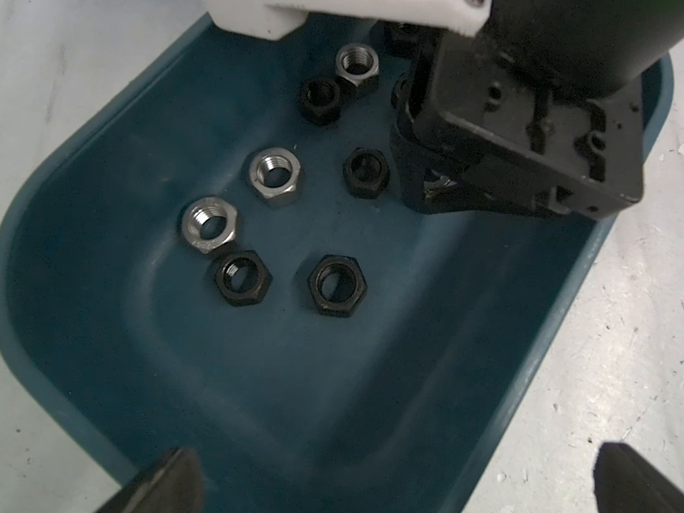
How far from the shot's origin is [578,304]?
196 mm

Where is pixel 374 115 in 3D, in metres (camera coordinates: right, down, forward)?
(0.018, -0.069, 0.214)

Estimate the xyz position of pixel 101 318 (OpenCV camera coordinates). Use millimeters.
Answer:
(-90, 21, 171)

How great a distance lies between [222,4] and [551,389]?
0.19 m

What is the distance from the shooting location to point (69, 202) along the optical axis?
0.489 feet

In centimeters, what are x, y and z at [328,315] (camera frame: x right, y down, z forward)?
(-0.5, 2.4, 19.0)

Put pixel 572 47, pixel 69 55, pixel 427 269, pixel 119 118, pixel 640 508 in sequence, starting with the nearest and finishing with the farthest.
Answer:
1. pixel 640 508
2. pixel 572 47
3. pixel 119 118
4. pixel 427 269
5. pixel 69 55

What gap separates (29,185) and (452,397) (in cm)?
16.5

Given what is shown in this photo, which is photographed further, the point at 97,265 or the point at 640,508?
the point at 97,265

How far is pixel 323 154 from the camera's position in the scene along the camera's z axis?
0.21 meters

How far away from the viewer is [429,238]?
200 mm

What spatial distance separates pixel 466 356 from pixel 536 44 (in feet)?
0.40

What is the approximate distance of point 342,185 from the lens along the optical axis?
20.5cm

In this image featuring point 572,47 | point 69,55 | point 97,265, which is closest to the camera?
point 572,47

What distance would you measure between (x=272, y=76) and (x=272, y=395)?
133mm

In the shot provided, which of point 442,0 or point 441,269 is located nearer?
point 442,0

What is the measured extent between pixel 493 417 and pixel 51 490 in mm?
166

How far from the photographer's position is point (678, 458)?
0.18 m

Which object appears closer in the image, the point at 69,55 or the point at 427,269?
the point at 427,269

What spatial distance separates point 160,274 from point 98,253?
0.03 m

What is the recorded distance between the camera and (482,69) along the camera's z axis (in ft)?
0.36

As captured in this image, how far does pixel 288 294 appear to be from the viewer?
0.19m

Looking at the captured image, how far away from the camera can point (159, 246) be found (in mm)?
193
